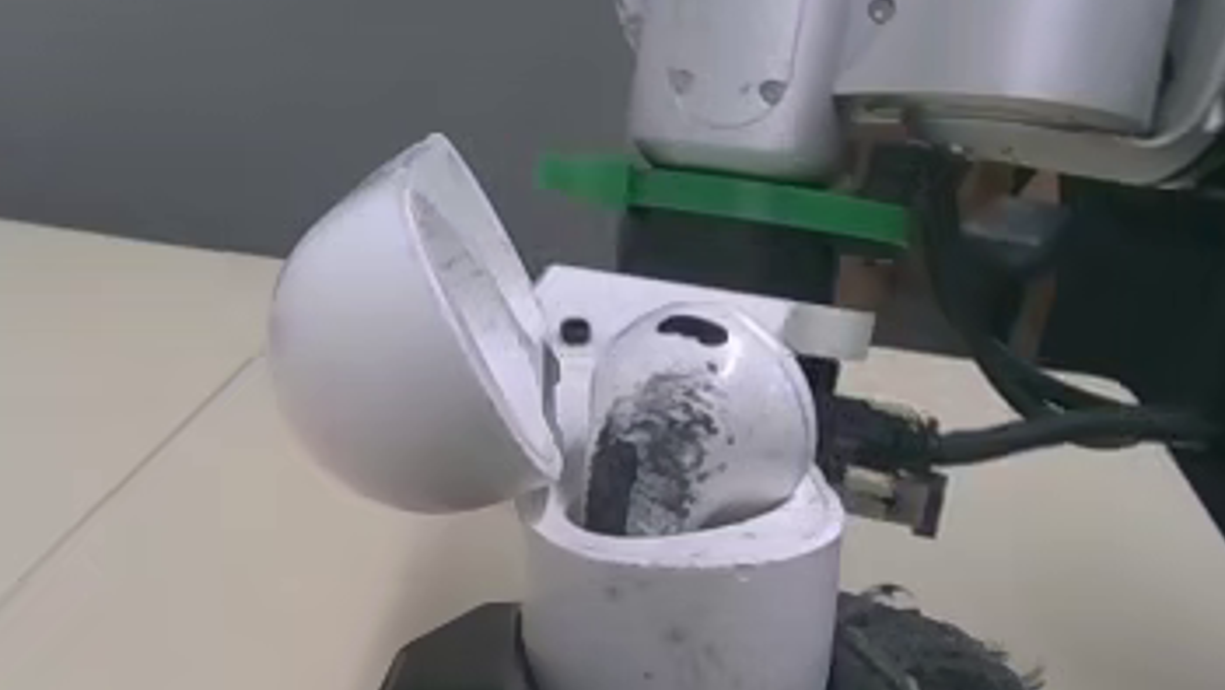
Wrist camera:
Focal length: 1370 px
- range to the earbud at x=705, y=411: 8.2 centimetres
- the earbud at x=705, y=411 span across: 1.3 centimetres
